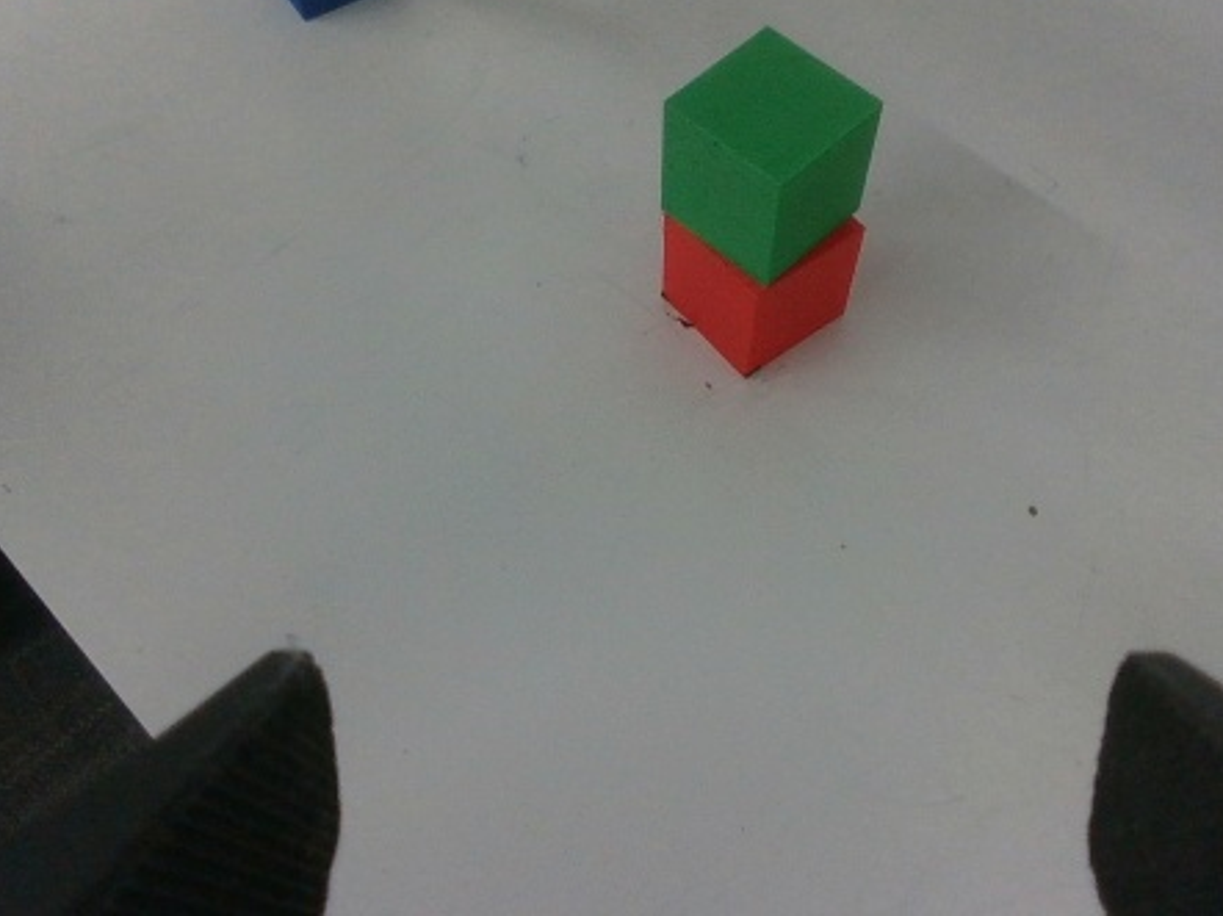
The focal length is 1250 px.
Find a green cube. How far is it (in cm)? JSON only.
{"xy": [773, 123], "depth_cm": 38.2}
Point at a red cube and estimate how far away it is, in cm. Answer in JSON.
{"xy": [753, 319], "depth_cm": 43.4}
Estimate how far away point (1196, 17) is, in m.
0.565
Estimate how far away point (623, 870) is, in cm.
37.3
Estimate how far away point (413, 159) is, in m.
0.514
